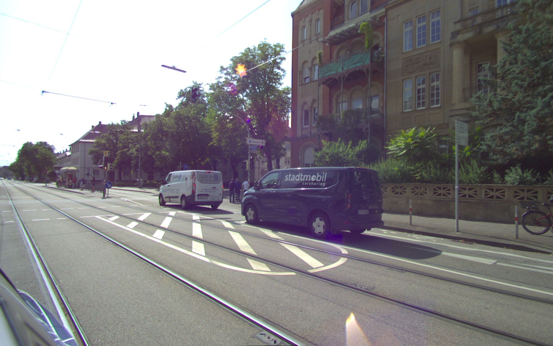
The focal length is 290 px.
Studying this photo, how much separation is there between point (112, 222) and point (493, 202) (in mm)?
14222

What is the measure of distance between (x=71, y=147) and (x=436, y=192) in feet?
287

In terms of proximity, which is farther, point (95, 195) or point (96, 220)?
point (95, 195)

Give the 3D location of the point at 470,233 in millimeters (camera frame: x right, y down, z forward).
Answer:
(6242, 1884, 9062)

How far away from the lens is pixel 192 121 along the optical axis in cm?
3573

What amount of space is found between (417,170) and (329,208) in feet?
29.3

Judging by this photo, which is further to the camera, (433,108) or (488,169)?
(433,108)

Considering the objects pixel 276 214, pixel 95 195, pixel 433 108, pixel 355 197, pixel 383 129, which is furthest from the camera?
pixel 95 195

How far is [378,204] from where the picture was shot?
766 cm

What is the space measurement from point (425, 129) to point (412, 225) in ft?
27.0

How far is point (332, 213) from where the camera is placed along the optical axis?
7.74m

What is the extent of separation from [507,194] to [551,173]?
134 inches

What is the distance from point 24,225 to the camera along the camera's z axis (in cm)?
919

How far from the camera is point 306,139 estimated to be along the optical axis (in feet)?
83.8

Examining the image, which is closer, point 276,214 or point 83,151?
point 276,214

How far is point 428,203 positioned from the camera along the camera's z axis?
12.8 meters

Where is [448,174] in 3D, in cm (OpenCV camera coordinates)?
(779, 8, 1275)

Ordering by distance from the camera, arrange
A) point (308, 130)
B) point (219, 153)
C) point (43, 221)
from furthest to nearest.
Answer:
point (219, 153) → point (308, 130) → point (43, 221)

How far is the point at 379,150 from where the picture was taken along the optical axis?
19.1m

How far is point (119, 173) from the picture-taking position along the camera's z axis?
69.3 metres

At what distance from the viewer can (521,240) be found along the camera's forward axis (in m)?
8.04

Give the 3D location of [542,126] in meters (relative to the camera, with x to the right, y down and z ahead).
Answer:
(8.56, -1.39, 9.10)

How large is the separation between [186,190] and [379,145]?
45.7 ft
